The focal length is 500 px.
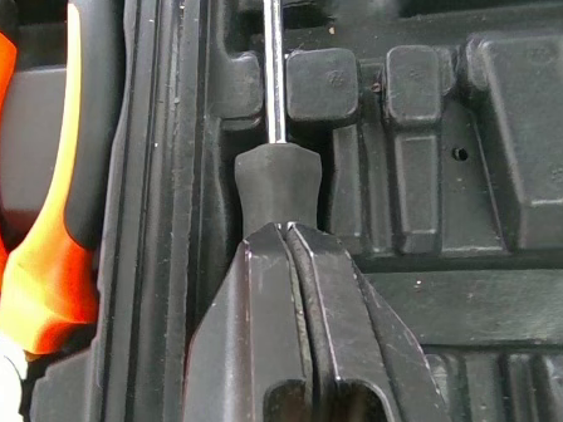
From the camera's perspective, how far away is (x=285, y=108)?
0.117 meters

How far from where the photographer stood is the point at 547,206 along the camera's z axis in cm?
10.3

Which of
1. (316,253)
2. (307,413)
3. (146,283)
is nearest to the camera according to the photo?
(307,413)

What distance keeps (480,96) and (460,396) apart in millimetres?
64

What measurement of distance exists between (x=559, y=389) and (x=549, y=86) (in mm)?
62

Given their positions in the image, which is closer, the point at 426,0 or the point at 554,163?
the point at 554,163

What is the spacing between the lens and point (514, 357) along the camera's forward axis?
103mm

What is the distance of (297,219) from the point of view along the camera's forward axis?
10.5 centimetres

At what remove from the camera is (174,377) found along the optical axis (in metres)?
0.097

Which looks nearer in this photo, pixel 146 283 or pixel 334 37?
pixel 146 283

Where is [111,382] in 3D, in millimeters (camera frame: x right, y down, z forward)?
(-35, 35, 98)

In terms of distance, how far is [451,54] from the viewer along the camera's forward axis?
0.385ft

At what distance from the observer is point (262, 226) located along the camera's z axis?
0.343ft

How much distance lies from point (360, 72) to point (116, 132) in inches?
2.34

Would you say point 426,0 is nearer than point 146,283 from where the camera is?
No

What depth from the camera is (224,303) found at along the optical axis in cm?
7.2

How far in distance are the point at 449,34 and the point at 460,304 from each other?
0.230ft

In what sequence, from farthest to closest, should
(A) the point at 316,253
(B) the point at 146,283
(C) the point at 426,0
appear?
(C) the point at 426,0 > (B) the point at 146,283 > (A) the point at 316,253

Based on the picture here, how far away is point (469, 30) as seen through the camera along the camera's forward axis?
0.433 feet

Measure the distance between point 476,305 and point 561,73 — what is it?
5.3 centimetres

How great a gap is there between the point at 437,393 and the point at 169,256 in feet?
0.200

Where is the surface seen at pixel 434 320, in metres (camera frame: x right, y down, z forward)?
(0.034, 0.024, 0.112)

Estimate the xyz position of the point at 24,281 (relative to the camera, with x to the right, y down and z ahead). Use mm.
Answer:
(-56, 15, 104)
